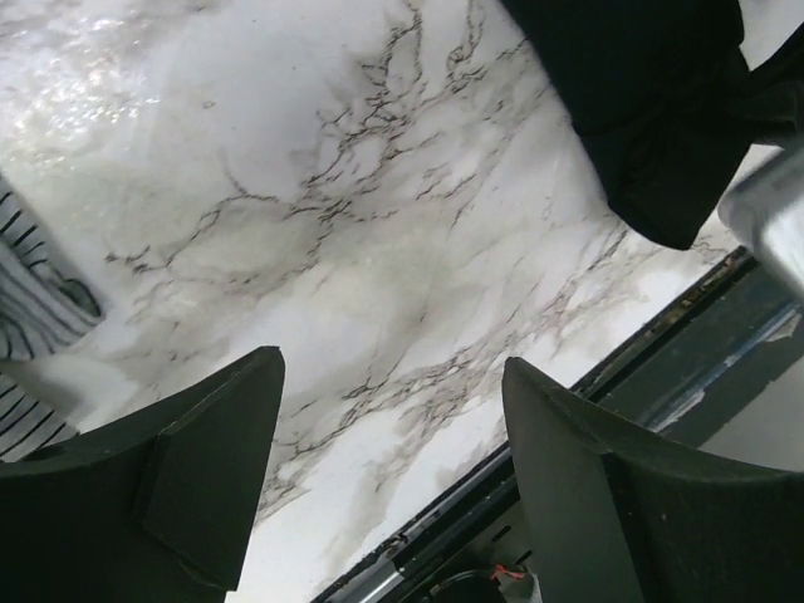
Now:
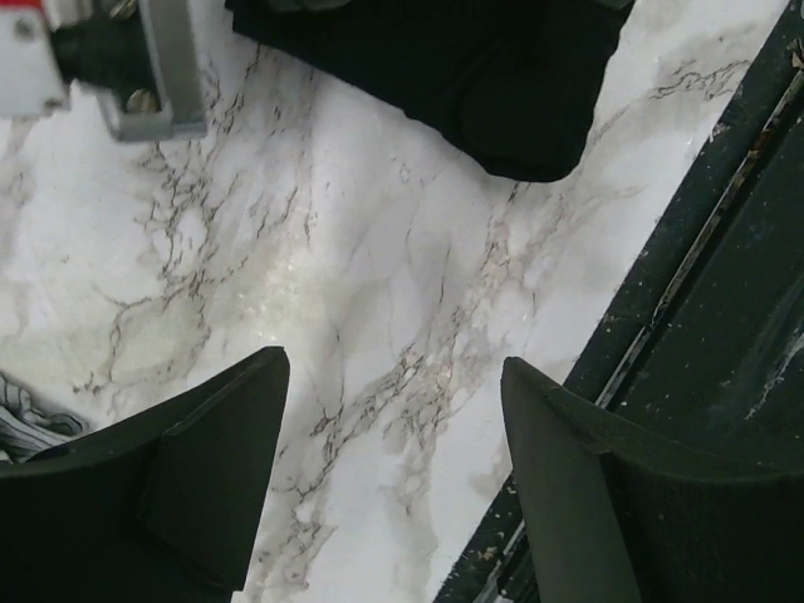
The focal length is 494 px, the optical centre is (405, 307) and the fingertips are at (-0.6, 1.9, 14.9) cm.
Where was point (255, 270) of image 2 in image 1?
[395, 227]
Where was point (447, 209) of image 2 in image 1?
[554, 255]
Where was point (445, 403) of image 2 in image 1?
[460, 404]
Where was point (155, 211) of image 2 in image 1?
[343, 118]
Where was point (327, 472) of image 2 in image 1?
[334, 437]
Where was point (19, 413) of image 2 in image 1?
[27, 259]
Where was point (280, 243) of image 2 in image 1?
[431, 214]
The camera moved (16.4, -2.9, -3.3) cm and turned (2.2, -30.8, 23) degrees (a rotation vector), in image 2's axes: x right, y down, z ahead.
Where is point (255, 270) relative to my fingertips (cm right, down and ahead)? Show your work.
Same point in image 1: (395, 227)
Lens distortion: small
Without the rotation = (395, 227) rotated by (-2.2, 30.8, -23) degrees = (643, 191)
Shift in x = 643 - 255 = 388 px
Pixels from centre = 643 - 405 = 238 px
Depth = (focal length * move right - pixels from centre * move ahead) / shift = (494 * 16.4 - 238 * (-3.3)) / 388 = (8101.6 - (-785.4)) / 388 = 8887 / 388 = 22.9 cm
Right of the camera = (x - centre x) * depth / focal length = (255 - 405) * 22.9 / 494 = -7.0 cm
Down from the camera = (y - centre y) * depth / focal length = (270 - 307) * 22.9 / 494 = -1.7 cm
From the fingertips = (right, down, depth) - fingertips = (-7.0, -1.7, 22.9) - (-0.6, 1.9, 14.9) = (-6.4, -3.6, 8.0) cm
If I closed now, would that point be between the fingertips? no
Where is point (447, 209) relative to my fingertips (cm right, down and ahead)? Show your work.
Same point in image 1: (554, 255)
Lens distortion: small
Without the rotation = (554, 255) rotated by (-2.2, 30.8, -23) degrees = (883, 116)
Shift in x = 883 - 447 = 436 px
Pixels from centre = 883 - 405 = 478 px
Depth = (focal length * move right - pixels from centre * move ahead) / shift = (494 * 16.4 - 478 * (-3.3)) / 436 = (8101.6 - (-1577.4)) / 436 = 9679 / 436 = 22.2 cm
Right of the camera = (x - centre x) * depth / focal length = (447 - 405) * 22.2 / 494 = 1.9 cm
Down from the camera = (y - centre y) * depth / focal length = (209 - 307) * 22.2 / 494 = -4.4 cm
From the fingertips = (right, down, depth) - fingertips = (1.9, -4.4, 22.2) - (-0.6, 1.9, 14.9) = (2.5, -6.3, 7.3) cm
If I closed now, would that point be between the fingertips? no
